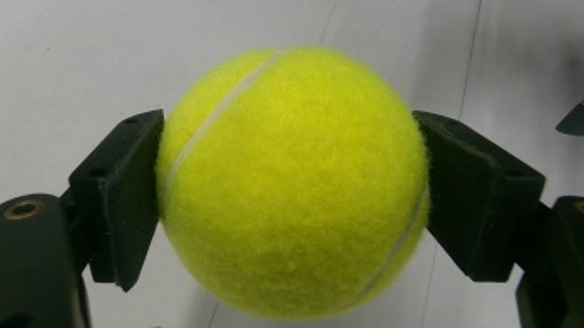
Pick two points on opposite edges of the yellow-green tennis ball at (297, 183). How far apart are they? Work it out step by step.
Physical size ≈ 6.5 cm
Opposite edges: (157, 190), (428, 178)
Size in the image = √((428 - 157)² + (190 - 178)²) = 271 px
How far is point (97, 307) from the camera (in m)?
0.15
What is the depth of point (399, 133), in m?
0.08
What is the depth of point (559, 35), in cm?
25.2
